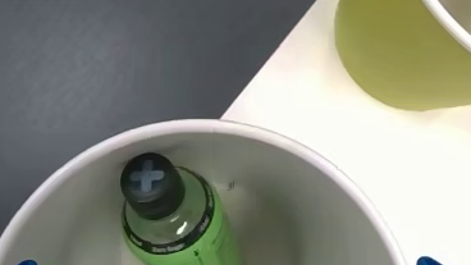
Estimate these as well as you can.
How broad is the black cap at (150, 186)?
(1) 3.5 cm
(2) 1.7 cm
1
